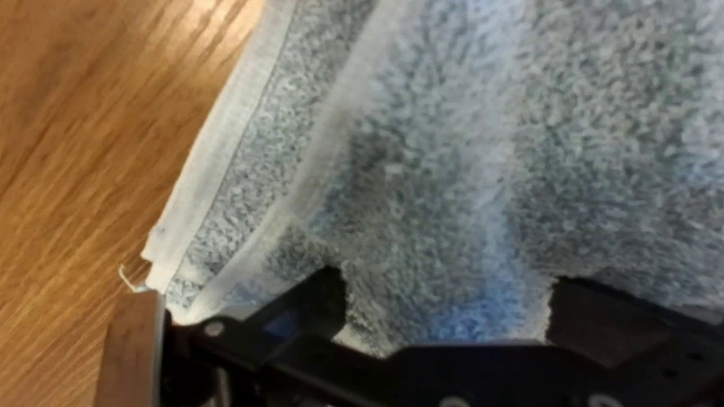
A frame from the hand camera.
Measured in 3D, the distance from the spot at pixel column 181, row 193 to the spot at pixel column 220, row 45 is 1.9 inches.
In this photo, of the spot at pixel column 276, row 359 and the spot at pixel column 220, row 45, the more distant one is the spot at pixel column 220, row 45.
The camera sees the spot at pixel column 414, row 318 at a depth of 5.2 inches.
The estimated distance from the spot at pixel column 326, row 385 to the spot at pixel column 414, row 318 is 2.4 inches.
The distance from the spot at pixel column 282, row 360 to the spot at pixel column 266, row 134 is 2.6 inches.
The spot at pixel column 326, row 385 has a depth from the camera of 2.9 inches.
The z-distance from the camera to the spot at pixel column 266, row 134 is 4.7 inches.
